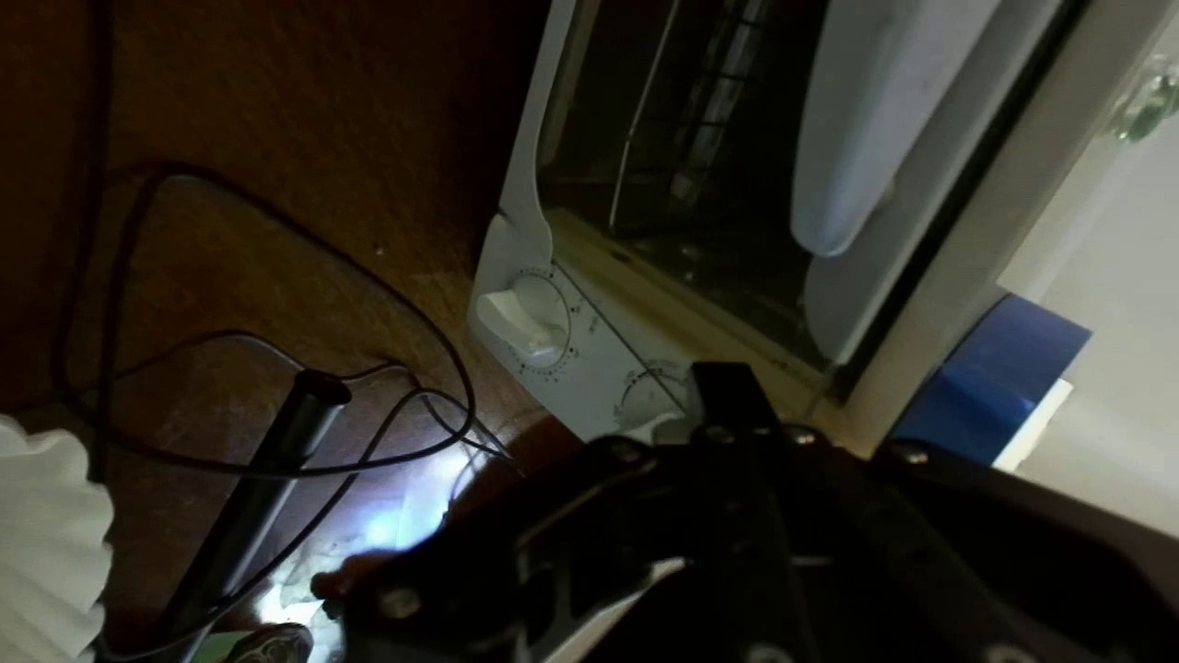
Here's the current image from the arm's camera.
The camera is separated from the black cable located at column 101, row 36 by 0.18 m.
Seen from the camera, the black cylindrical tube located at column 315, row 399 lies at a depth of 0.24 m.
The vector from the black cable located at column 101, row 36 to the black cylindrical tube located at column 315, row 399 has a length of 0.12 m.
